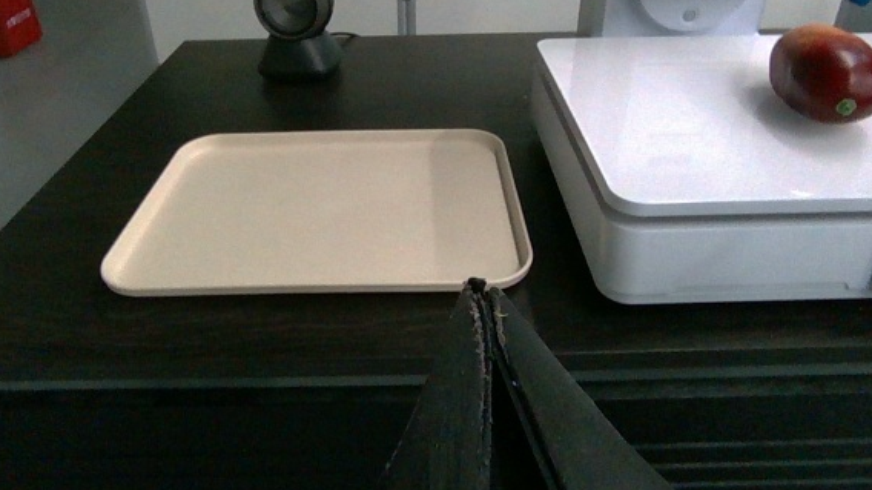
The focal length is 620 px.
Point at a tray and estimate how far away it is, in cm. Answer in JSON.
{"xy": [333, 211], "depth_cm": 50.5}
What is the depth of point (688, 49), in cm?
55.9
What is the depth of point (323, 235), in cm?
47.6
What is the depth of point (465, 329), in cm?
8.6
